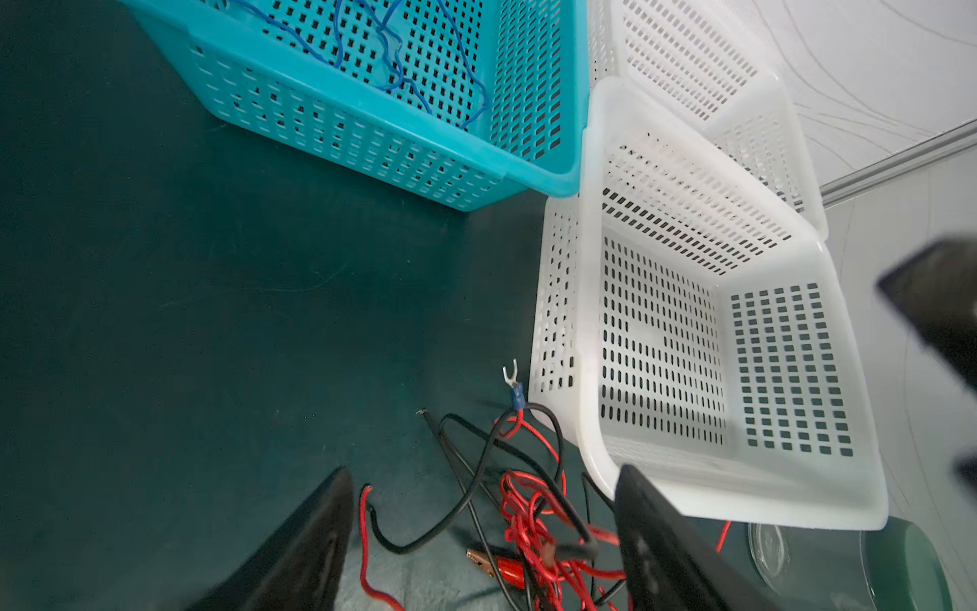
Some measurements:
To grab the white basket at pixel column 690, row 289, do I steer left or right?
Right, as far as I can tell.

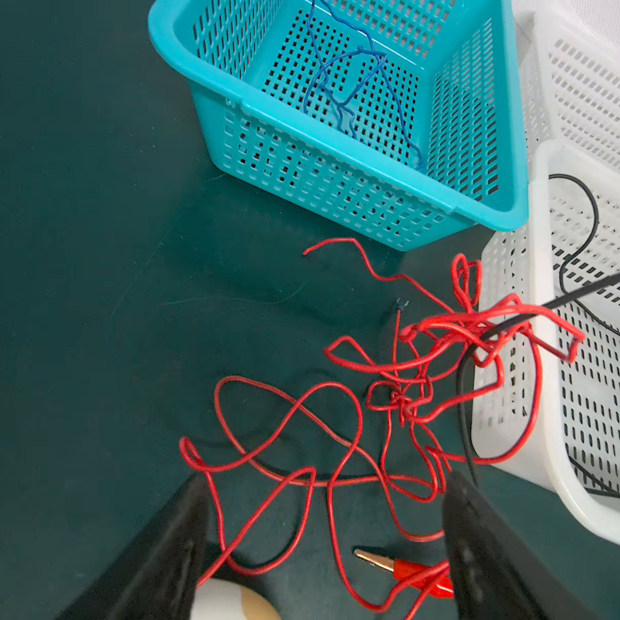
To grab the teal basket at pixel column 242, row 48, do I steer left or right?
Left, as far as I can tell.

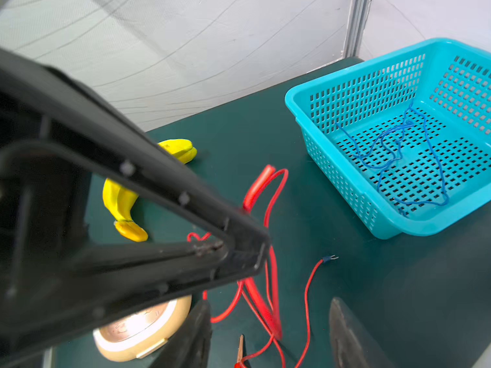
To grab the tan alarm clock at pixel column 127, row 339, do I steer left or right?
Left, as far as I can tell.

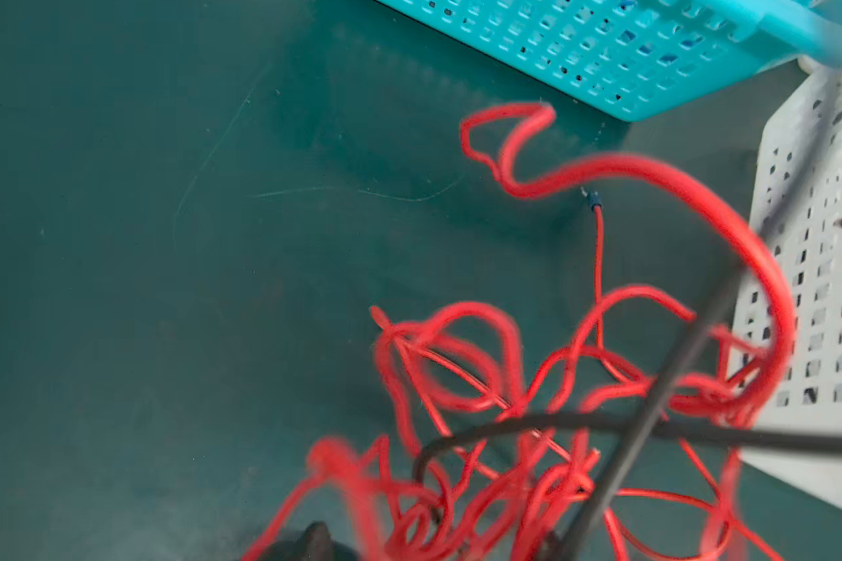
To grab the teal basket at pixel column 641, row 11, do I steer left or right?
Right, as far as I can tell.

